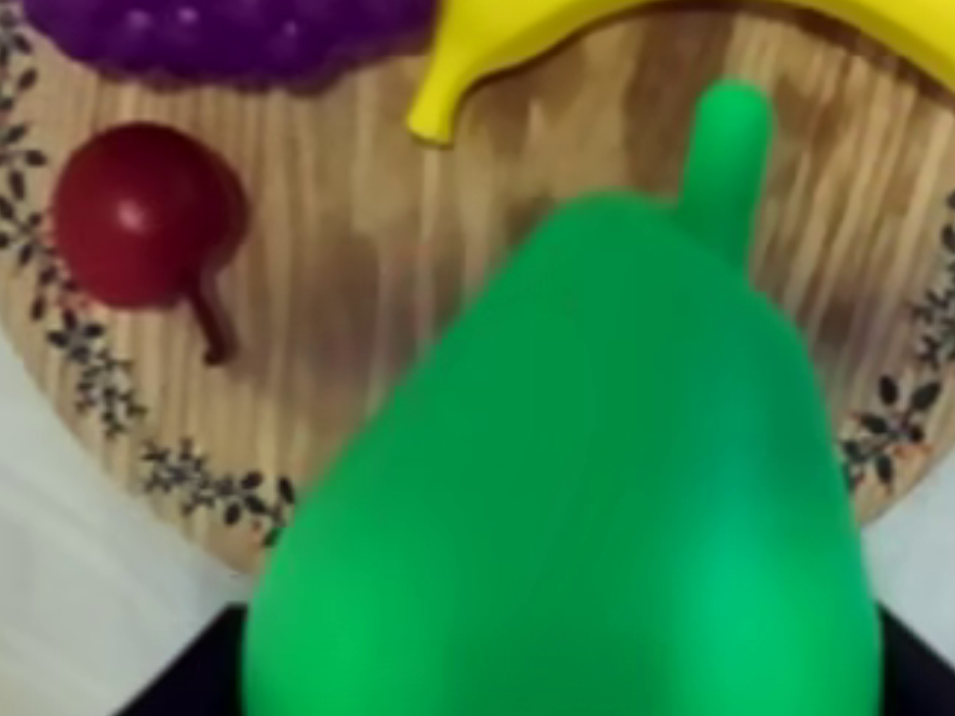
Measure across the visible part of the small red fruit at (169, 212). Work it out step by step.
Real span ≈ 5.0 cm
Endpoints: (120, 307), (205, 145)
Apparent span = √((205 - 120)² + (307 - 145)²) = 183 px
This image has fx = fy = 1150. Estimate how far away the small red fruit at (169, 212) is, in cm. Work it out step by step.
Distance = focal length · real span / apparent span = 1150 · 5.0 / 183 = 31.4 cm
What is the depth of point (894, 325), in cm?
30.0
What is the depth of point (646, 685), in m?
0.096
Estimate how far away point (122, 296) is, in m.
0.298
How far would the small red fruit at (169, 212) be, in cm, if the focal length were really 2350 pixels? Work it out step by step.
Distance = focal length · real span / apparent span = 2350 · 5.0 / 183 = 64.2 cm
